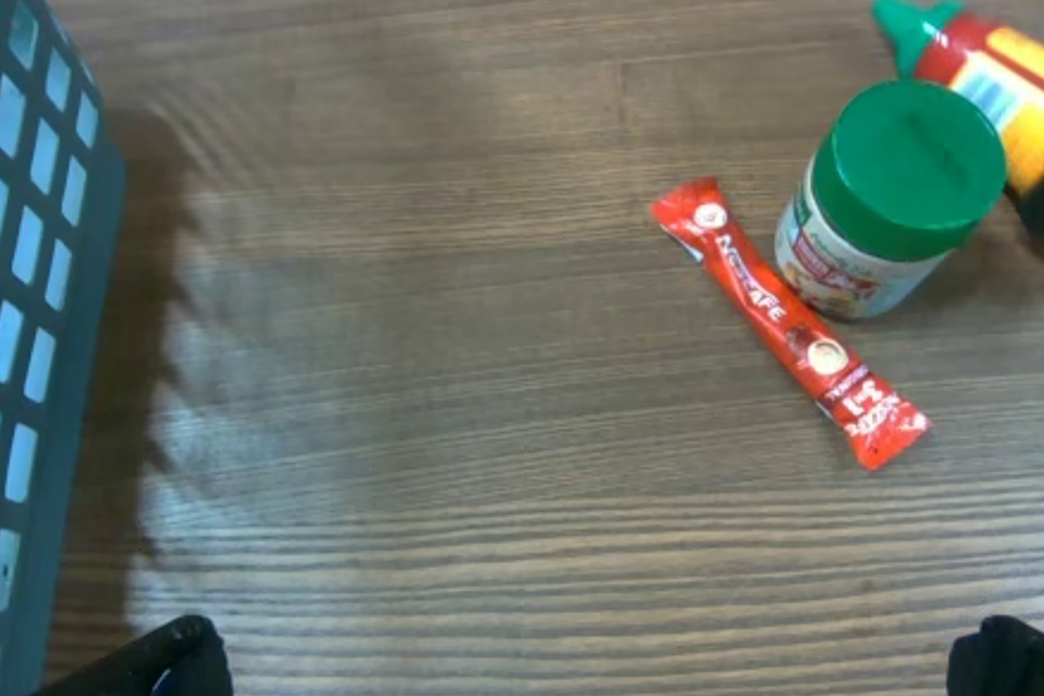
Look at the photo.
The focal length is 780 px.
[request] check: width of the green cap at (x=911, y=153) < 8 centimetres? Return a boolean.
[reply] True
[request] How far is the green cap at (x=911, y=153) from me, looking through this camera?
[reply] 28.3 centimetres.
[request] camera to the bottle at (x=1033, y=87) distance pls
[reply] 33.5 centimetres.
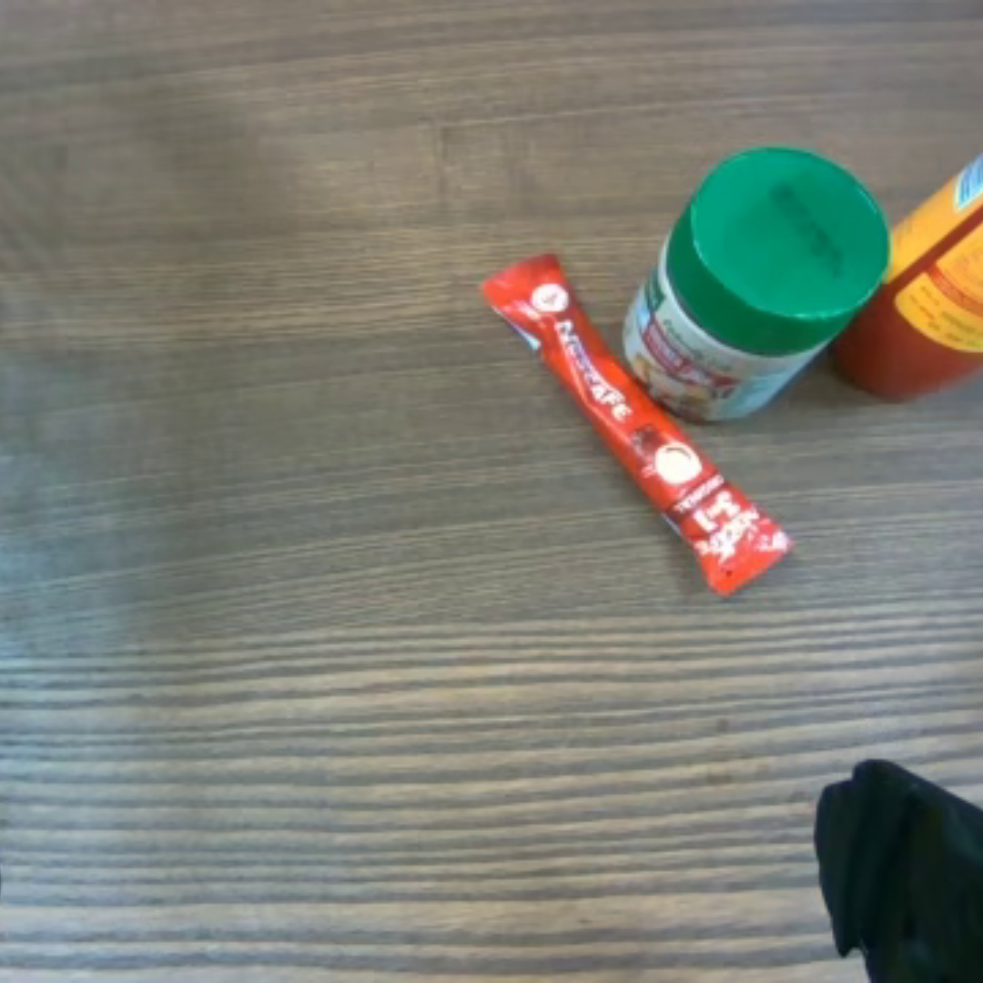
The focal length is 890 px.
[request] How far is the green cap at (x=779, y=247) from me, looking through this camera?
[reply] 28.1 centimetres.
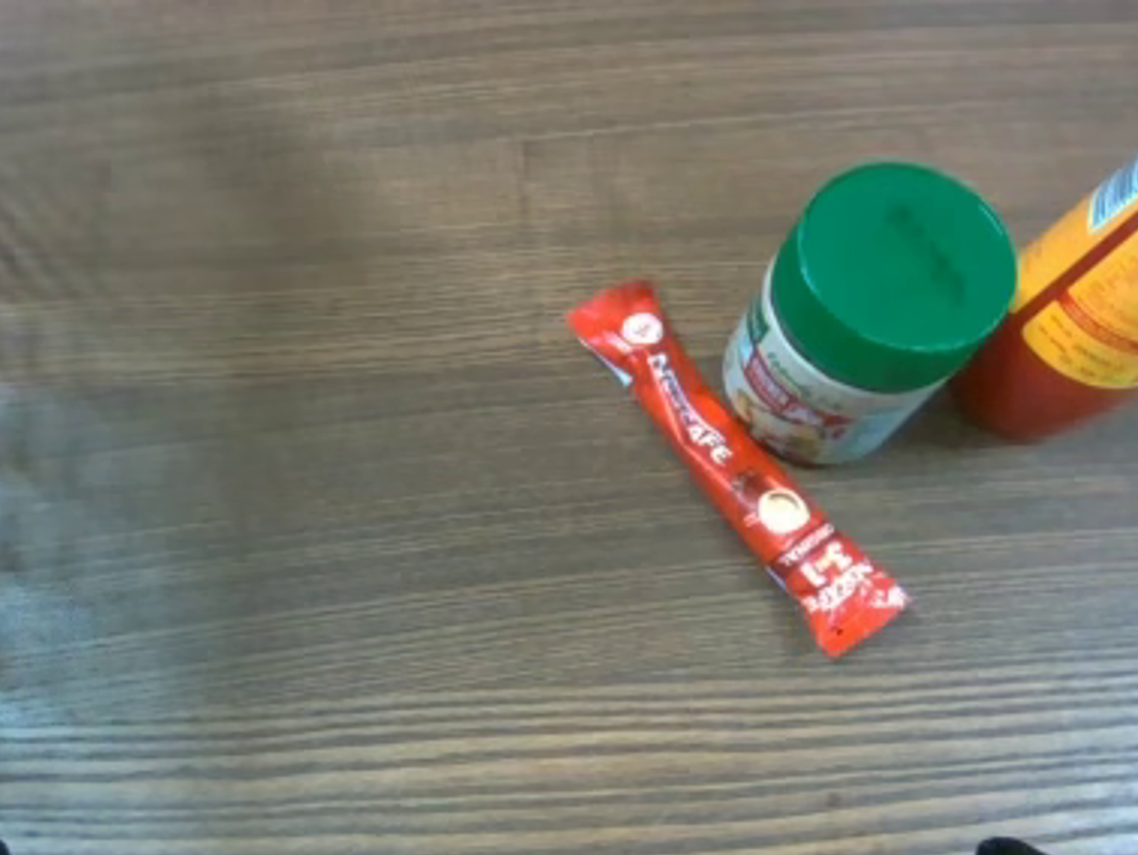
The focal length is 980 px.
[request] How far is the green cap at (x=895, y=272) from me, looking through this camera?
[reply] 28.1 centimetres.
